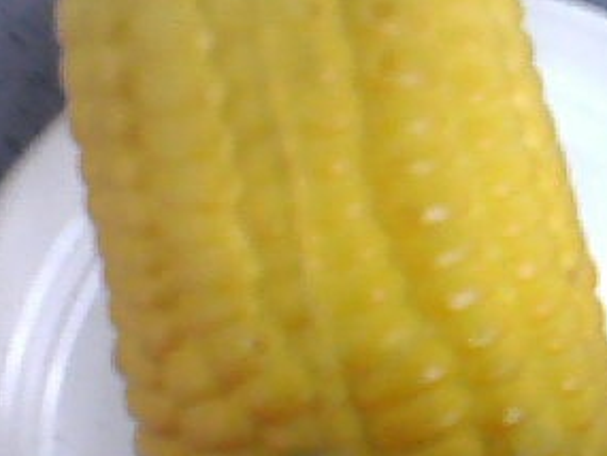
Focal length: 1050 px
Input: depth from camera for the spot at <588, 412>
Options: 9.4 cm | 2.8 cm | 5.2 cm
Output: 9.4 cm
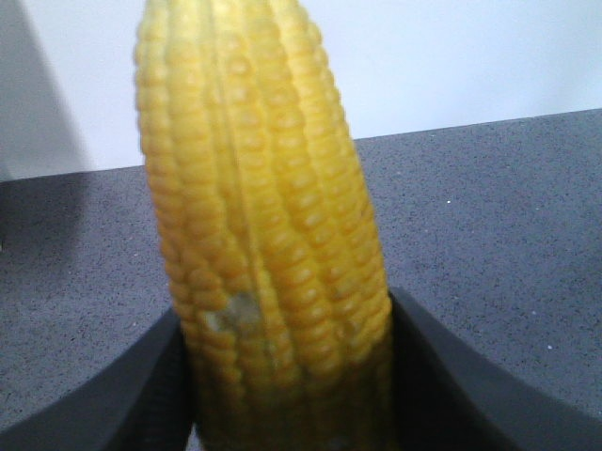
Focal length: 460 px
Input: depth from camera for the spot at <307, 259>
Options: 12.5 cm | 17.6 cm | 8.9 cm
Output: 8.9 cm
